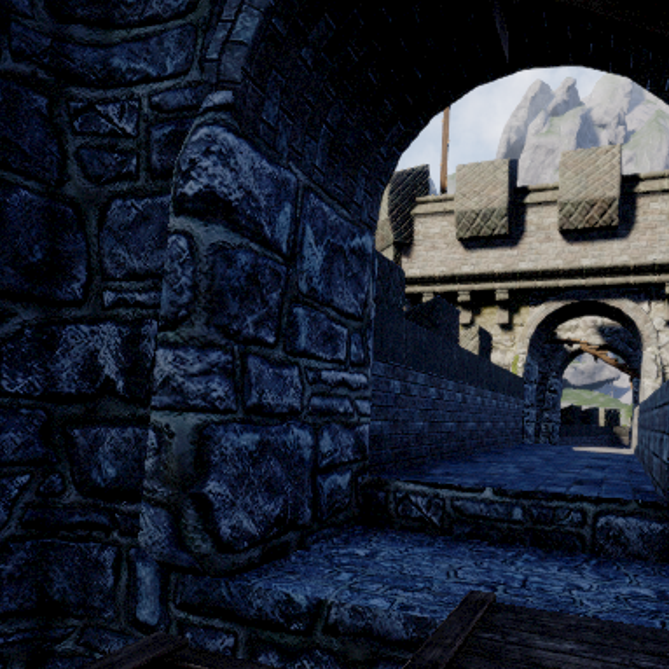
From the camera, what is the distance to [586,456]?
9.42 meters

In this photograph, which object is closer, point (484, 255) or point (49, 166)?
point (49, 166)

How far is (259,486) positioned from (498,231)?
39.5 feet

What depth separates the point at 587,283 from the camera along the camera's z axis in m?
13.4

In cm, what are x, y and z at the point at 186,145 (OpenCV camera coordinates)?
(-86, -109, 368)

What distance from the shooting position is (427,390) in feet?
22.9

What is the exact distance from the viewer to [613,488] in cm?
487

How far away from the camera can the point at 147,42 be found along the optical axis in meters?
4.28

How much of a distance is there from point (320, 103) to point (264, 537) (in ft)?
10.3

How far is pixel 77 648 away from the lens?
3.87m

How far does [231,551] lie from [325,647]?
2.77 feet

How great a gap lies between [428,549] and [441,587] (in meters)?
0.95

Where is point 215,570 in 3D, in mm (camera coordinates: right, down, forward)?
(-741, 1488, 3422)

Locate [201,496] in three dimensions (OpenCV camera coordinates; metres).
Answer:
(-0.78, 0.98, 3.32)

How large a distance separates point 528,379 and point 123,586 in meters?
12.4

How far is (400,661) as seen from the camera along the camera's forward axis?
9.20 ft

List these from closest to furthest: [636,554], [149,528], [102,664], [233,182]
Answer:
1. [102,664]
2. [149,528]
3. [233,182]
4. [636,554]

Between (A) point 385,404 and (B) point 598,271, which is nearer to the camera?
(A) point 385,404

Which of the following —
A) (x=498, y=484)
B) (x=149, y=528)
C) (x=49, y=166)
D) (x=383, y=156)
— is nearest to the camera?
(x=149, y=528)

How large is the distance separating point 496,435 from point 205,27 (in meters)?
8.93

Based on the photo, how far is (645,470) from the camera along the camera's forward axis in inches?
265

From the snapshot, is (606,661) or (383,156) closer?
(606,661)

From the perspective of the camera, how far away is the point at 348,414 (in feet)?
16.2
